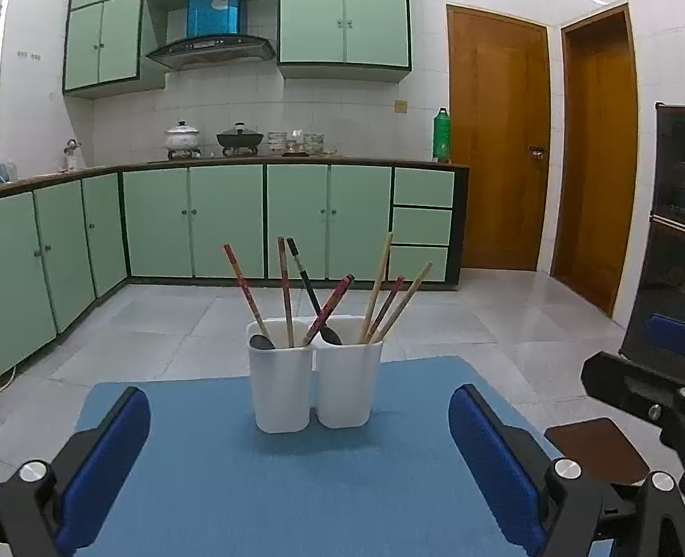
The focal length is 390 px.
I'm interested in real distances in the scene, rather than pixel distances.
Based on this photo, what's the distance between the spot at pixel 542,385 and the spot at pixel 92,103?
3.33m
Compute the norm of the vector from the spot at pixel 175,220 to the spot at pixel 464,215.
1.72m
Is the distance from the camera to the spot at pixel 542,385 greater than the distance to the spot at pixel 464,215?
no
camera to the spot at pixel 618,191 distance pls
2.00m
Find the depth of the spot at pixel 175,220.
2.13m
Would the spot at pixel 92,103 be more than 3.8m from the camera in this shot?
no
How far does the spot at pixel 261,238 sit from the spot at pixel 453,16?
2.08m
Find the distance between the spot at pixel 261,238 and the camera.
2.20m
